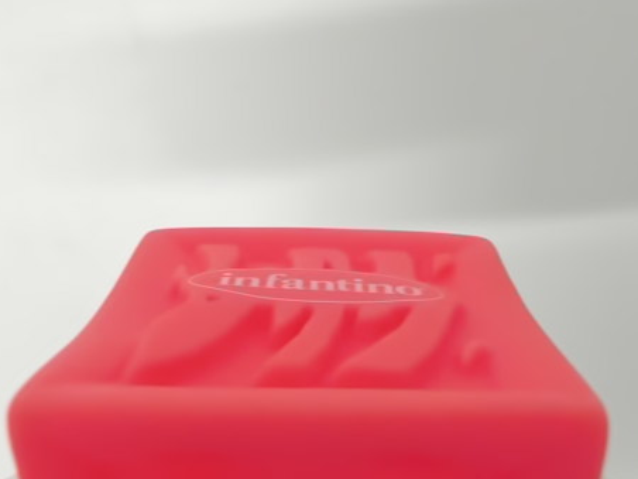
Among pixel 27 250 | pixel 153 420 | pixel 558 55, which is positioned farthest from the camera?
pixel 27 250

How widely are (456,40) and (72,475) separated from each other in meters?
0.192

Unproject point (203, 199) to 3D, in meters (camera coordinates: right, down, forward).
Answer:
(-0.039, -0.014, 0.245)

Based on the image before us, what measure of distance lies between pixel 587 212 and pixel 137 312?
7.59 inches

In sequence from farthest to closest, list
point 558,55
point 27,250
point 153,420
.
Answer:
point 27,250 > point 558,55 > point 153,420

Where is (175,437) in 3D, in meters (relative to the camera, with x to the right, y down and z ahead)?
(-0.013, 0.019, 0.068)

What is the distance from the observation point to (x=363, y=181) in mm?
241

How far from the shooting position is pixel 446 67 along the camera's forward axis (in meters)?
0.229

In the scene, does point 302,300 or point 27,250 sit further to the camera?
point 27,250

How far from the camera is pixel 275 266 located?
10.2 cm

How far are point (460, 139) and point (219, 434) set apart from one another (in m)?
0.185

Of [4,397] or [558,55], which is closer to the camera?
[558,55]

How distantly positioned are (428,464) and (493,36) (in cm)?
18.5

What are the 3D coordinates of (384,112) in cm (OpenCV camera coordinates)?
(2.2, -4.2, 23.4)

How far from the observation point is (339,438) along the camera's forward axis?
6.8 centimetres

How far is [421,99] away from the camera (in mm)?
233

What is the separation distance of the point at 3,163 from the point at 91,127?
3.3cm

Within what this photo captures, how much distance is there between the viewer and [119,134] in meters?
0.239

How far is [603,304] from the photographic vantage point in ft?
0.822

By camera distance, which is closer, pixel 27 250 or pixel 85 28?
pixel 85 28

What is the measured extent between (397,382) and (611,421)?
0.220 m

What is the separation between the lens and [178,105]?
0.236 meters

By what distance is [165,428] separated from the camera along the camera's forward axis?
2.67 inches
